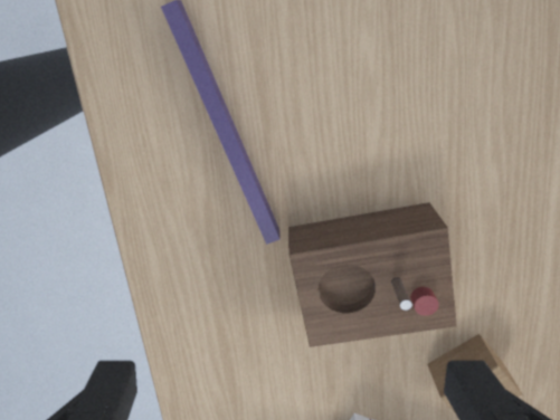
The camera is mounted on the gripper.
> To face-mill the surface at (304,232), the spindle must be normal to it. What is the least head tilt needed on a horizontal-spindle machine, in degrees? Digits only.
0
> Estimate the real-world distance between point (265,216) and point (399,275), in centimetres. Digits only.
8
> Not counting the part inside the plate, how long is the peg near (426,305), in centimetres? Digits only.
1
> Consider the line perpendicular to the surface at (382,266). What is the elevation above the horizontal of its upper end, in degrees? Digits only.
90
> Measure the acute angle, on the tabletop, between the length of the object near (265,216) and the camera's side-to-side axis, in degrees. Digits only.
69
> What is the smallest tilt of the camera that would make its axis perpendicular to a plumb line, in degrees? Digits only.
66
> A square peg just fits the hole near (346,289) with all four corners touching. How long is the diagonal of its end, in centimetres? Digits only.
3
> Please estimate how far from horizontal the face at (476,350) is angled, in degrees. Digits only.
90
